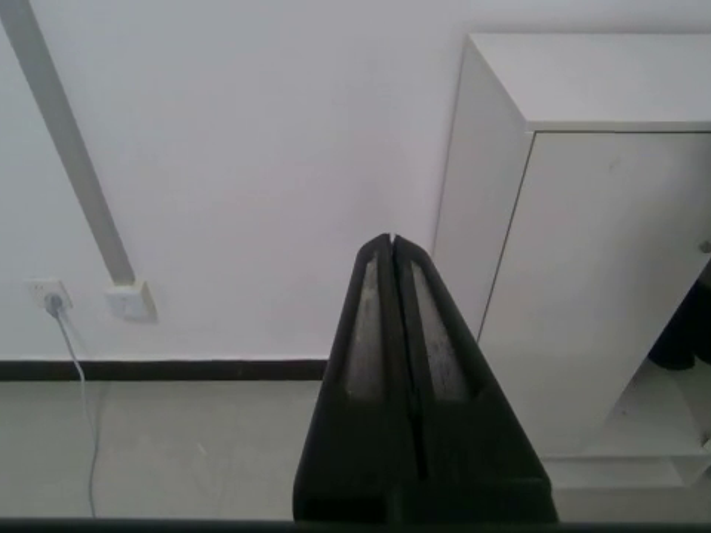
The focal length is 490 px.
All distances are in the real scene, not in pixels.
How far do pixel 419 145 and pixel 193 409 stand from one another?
2.679 feet

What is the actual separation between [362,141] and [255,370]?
65.1cm

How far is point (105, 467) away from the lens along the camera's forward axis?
1.068m

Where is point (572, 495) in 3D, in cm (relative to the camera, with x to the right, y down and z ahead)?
(47.3, 49.8, 104.5)

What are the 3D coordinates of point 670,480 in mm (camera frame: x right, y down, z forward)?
(707, 481, 1076)

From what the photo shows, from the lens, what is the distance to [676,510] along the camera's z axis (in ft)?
3.353

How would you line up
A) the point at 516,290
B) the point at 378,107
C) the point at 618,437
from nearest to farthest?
the point at 516,290 < the point at 378,107 < the point at 618,437

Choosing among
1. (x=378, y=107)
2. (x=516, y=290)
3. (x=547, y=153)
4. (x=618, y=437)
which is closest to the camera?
(x=547, y=153)

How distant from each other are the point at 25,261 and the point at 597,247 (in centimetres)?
101.7

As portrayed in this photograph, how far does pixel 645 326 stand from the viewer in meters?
0.680

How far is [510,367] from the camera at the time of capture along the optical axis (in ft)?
2.359

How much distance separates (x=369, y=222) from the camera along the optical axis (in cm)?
91.3

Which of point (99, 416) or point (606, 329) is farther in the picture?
point (99, 416)

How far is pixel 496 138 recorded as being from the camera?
55.6 cm

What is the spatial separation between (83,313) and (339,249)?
0.592 meters

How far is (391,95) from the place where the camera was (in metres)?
0.756

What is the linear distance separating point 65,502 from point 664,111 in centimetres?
125.6

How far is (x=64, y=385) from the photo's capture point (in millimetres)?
1201

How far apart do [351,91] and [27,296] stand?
0.815 m

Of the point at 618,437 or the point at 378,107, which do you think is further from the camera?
the point at 618,437

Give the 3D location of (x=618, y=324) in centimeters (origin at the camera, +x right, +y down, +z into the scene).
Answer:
(36.6, 8.2, 67.3)

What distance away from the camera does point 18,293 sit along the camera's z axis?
101.4 cm

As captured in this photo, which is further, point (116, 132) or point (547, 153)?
point (116, 132)
